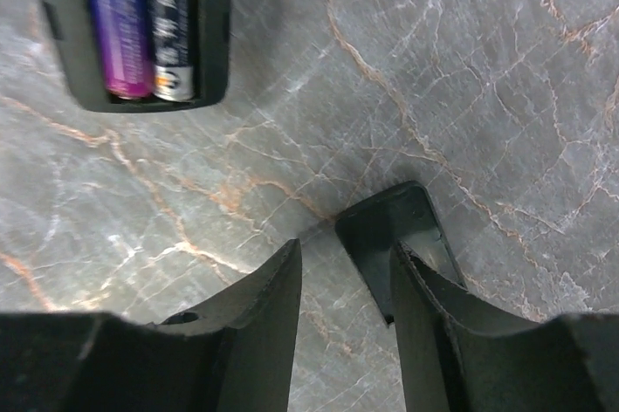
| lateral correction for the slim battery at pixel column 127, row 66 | Left 4.9 cm |
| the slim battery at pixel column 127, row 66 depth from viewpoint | 8.4 cm |
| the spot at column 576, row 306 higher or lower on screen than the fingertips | Lower |
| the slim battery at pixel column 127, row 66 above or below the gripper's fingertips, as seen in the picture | Above |
